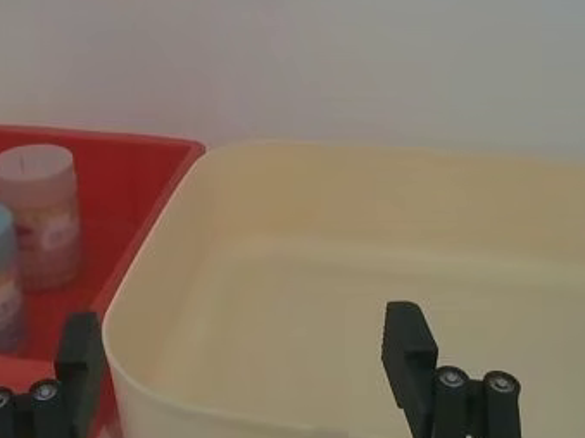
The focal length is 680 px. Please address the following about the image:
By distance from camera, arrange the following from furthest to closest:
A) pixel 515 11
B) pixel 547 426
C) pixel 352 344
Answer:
pixel 515 11 → pixel 352 344 → pixel 547 426

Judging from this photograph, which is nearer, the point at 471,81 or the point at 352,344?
the point at 352,344

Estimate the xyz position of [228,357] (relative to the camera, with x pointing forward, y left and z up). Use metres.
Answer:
(0.370, 0.035, -0.075)

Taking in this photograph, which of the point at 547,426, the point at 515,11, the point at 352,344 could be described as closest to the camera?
the point at 547,426

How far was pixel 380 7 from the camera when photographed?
452 millimetres

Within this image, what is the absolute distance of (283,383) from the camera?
358 mm

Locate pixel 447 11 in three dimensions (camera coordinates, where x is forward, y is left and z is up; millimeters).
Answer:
(449, -101, 136)

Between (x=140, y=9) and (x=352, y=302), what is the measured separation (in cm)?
24.9

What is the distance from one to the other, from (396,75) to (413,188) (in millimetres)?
83

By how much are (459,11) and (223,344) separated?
0.859 ft

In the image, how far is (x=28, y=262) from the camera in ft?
1.273

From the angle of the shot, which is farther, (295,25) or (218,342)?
(295,25)

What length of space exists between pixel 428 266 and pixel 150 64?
0.240 metres

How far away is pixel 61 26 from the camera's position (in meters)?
0.477

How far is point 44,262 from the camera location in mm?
391

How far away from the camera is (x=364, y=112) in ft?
1.597

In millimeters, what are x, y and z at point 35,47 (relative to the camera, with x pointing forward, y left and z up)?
(486, 193, 129)

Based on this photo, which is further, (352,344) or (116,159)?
(116,159)

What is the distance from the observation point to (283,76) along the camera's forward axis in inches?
18.92

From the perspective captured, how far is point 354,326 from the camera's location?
0.401 meters

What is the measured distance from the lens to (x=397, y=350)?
166mm

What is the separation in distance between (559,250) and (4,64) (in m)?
0.416

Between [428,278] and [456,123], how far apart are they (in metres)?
0.114
